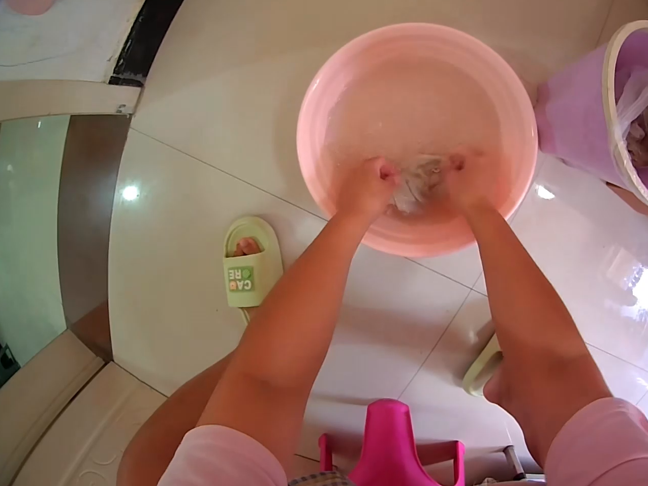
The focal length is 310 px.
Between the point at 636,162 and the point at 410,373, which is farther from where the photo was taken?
the point at 410,373

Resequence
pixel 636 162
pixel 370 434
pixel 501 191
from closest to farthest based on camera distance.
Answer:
pixel 636 162 < pixel 501 191 < pixel 370 434

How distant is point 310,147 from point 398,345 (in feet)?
1.325

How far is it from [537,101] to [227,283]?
622 millimetres

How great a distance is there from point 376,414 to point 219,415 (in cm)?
49.2

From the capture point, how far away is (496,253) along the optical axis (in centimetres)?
30.8

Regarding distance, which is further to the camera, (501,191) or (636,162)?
(501,191)

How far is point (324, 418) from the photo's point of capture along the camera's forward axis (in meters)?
0.696

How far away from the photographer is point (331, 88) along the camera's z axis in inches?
15.35

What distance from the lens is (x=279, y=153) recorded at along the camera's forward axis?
20.79 inches

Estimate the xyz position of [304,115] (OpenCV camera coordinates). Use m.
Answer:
(-0.032, -0.168, 0.395)

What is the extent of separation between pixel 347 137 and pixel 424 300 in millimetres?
316

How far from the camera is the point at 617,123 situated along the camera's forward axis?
0.175m

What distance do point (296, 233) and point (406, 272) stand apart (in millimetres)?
205

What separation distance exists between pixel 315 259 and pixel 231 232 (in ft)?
0.939

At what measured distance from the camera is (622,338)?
50.1 cm

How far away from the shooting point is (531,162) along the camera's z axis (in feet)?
1.124

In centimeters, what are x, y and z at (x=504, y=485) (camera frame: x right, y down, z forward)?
(21.9, 33.4, 27.2)

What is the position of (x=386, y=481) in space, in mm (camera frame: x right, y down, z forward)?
(89, 455, 462)

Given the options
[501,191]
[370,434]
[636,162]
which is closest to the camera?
[636,162]

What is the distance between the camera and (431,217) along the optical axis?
0.450 metres

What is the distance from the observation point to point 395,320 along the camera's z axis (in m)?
0.570
